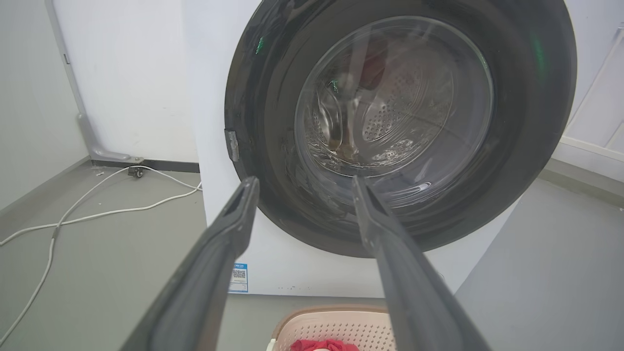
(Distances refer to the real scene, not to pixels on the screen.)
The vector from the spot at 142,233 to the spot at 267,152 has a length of 68.1 centimetres.
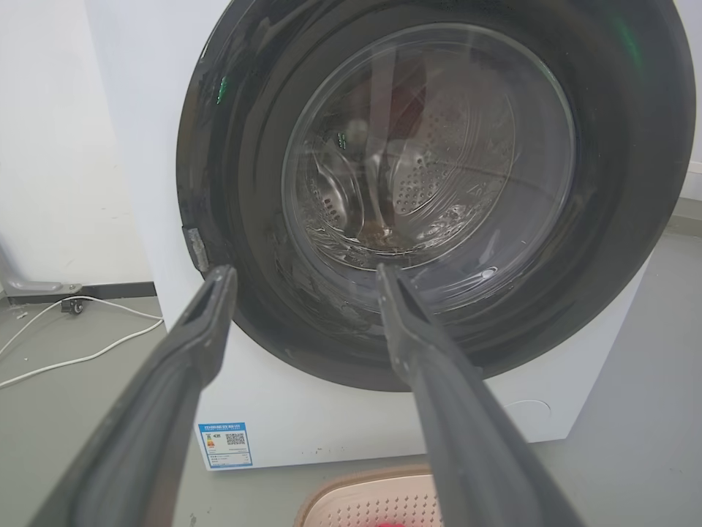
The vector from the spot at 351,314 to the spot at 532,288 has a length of 21.5 centimetres.
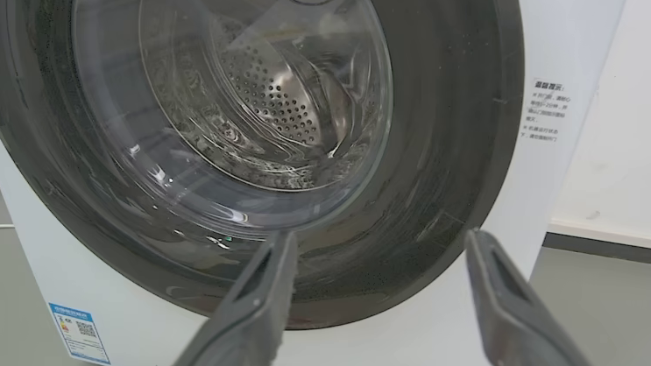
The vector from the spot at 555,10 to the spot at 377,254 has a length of 24.3 centimetres.
